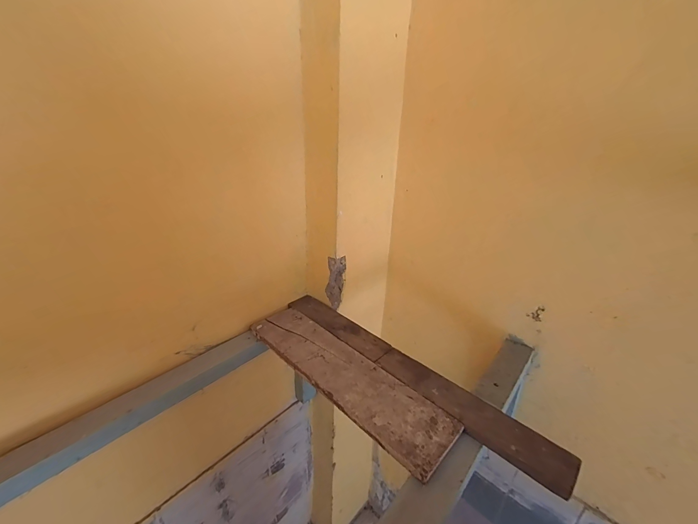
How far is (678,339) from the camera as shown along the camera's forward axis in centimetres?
55.1

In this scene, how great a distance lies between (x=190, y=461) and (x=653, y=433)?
102.3 centimetres

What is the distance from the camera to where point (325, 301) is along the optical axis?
33.26 inches

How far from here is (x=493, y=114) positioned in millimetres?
626

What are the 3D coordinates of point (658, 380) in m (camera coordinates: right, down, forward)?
(0.596, 0.229, 0.582)

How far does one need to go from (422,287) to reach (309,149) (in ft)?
1.60

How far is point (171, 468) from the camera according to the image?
714 millimetres

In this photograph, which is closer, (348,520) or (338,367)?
(338,367)

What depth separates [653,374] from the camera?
1.918ft

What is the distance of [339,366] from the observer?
606 mm

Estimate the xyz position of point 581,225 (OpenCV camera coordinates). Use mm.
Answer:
(463, -72, 599)

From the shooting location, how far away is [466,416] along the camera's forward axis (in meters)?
0.51

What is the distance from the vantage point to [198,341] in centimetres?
64.7

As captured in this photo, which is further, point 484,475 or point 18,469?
point 484,475

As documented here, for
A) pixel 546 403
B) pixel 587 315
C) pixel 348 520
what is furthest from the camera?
pixel 348 520

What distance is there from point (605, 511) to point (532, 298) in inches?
20.74

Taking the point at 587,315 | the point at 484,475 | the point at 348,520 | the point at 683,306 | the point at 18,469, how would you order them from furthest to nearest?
the point at 348,520
the point at 484,475
the point at 587,315
the point at 683,306
the point at 18,469

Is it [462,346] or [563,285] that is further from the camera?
[462,346]

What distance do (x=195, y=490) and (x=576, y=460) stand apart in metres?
0.82

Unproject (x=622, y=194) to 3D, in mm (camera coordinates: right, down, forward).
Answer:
(498, -123, 550)

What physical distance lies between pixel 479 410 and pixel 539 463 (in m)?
0.10

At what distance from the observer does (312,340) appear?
0.68 m

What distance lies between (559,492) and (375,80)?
0.83 metres
